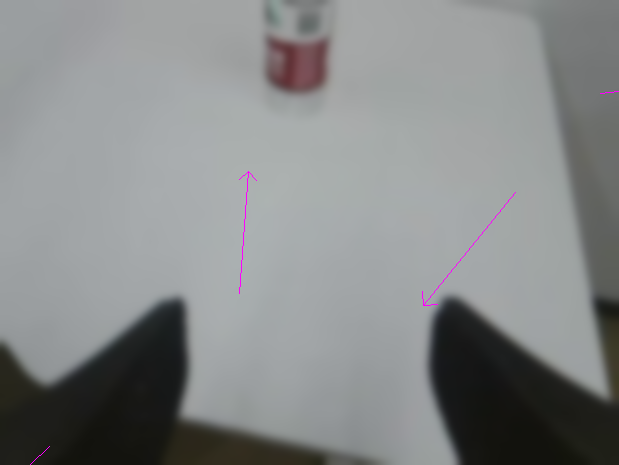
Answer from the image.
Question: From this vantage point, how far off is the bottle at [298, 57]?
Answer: About 43.3 cm

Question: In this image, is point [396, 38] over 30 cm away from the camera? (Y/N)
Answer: Y

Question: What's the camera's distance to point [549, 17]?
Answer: About 66.1 cm

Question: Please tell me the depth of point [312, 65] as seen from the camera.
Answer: About 44.3 cm

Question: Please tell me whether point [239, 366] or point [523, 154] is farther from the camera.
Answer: Point [523, 154]

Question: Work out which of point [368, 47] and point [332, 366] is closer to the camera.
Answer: Point [332, 366]

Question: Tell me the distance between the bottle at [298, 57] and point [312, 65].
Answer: About 1.7 cm

